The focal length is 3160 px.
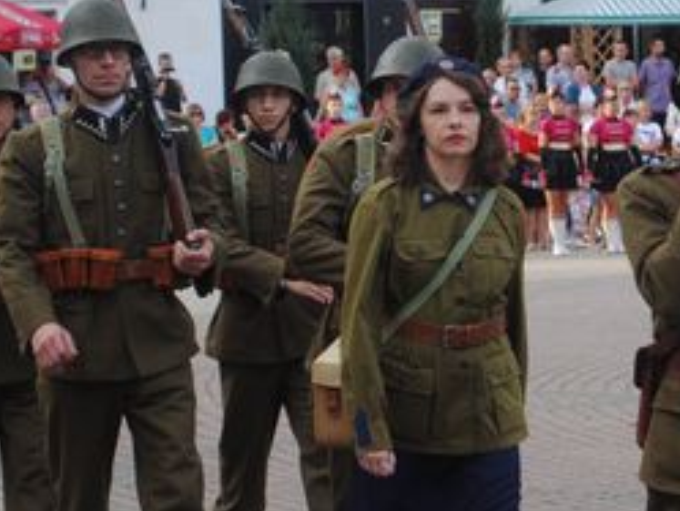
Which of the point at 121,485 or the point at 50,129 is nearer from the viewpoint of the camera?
the point at 50,129

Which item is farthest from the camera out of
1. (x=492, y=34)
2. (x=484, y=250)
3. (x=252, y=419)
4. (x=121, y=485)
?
(x=492, y=34)

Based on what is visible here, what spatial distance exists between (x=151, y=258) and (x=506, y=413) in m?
1.56

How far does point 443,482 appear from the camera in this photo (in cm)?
862

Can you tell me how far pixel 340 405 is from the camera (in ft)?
28.9

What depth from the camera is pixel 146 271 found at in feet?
31.8

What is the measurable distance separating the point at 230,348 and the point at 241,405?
21 cm

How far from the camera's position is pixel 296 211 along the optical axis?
1045 centimetres

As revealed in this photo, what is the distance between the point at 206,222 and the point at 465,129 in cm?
148

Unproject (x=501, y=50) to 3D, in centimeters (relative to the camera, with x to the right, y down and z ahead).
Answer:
(225, -286, 4406)

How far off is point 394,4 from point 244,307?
112ft

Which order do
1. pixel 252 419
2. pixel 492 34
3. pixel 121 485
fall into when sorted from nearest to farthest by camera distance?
pixel 252 419, pixel 121 485, pixel 492 34

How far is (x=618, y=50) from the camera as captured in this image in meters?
37.6

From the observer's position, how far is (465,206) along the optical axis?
28.4 feet

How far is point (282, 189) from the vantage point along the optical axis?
37.2 feet

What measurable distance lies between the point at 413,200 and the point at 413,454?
27.3 inches

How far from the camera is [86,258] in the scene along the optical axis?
962 centimetres

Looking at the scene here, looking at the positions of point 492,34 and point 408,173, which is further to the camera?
point 492,34

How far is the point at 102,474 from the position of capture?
31.9 ft

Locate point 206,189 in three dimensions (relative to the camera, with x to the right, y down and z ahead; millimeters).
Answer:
(-418, -205, 9893)

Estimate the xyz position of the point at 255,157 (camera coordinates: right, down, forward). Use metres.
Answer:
(-0.30, -0.35, 11.37)

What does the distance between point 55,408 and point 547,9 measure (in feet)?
112
